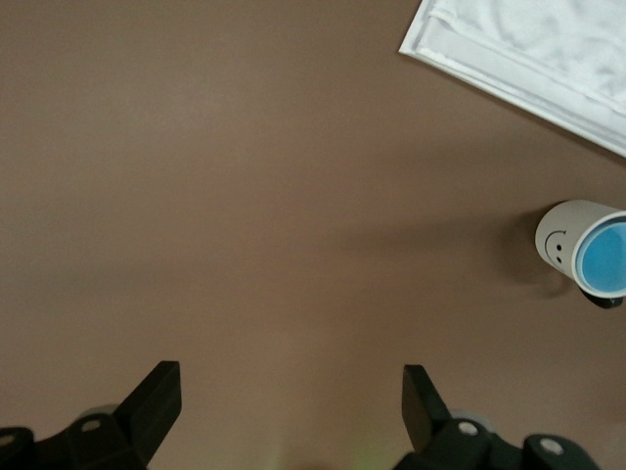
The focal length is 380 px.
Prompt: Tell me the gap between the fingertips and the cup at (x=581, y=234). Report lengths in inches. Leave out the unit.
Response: 14.7

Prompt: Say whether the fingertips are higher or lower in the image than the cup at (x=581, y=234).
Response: lower

